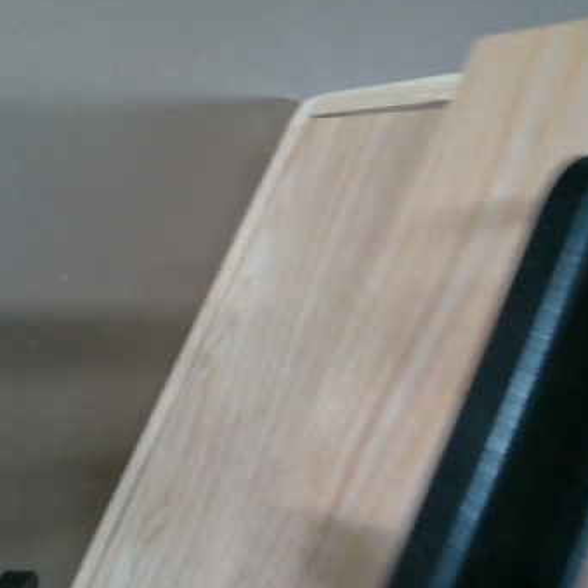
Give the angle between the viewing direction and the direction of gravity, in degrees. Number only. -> 37
